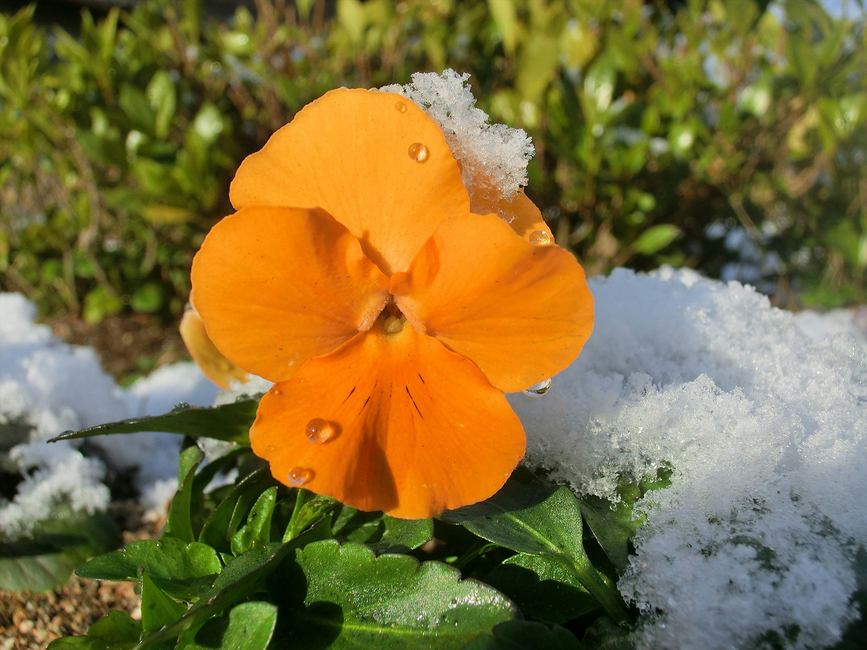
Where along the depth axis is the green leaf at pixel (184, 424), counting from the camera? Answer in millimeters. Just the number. 116
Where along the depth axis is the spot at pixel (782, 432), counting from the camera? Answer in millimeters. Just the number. 100
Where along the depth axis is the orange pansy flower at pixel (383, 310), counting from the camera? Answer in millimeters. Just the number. 97
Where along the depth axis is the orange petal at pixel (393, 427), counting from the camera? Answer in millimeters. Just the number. 93
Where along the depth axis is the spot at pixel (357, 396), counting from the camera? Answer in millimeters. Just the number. 93
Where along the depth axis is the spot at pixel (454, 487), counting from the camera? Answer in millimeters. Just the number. 91
